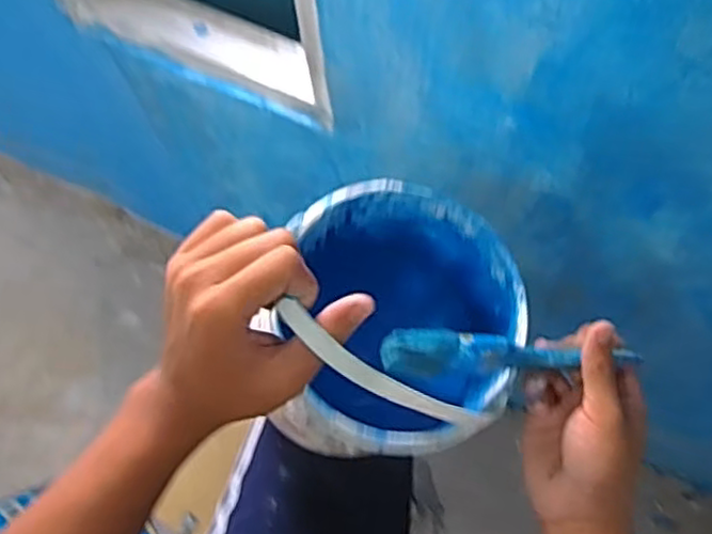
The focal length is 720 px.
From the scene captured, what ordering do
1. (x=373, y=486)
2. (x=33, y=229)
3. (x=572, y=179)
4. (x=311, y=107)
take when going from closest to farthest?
1. (x=373, y=486)
2. (x=572, y=179)
3. (x=311, y=107)
4. (x=33, y=229)

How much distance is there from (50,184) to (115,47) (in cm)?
90.1

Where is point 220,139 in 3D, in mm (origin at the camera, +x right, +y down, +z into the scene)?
(-203, -192, 1089)

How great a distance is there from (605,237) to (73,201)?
138.7 centimetres

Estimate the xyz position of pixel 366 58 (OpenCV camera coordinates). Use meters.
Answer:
(0.011, -0.216, 0.744)

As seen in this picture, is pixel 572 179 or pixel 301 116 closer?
pixel 572 179

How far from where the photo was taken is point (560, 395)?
50.7 cm

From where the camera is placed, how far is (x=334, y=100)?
0.853 m

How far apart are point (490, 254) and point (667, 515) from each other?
3.764 feet

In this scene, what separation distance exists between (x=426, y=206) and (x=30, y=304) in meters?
1.393

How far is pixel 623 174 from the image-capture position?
711 millimetres

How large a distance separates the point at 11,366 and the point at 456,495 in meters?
1.000

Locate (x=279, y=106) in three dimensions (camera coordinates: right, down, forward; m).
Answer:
(-0.100, -0.210, 0.943)

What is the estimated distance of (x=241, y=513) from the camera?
2.108 ft

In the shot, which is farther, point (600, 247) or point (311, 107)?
point (311, 107)

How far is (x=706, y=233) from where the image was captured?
2.365 feet

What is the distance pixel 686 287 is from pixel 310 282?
1.994ft

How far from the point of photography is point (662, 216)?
28.96 inches

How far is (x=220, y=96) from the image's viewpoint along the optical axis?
0.978 metres

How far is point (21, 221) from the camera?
1772 millimetres

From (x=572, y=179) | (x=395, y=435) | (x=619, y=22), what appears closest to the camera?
(x=395, y=435)

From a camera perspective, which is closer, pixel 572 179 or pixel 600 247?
pixel 572 179

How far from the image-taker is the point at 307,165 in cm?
103.5
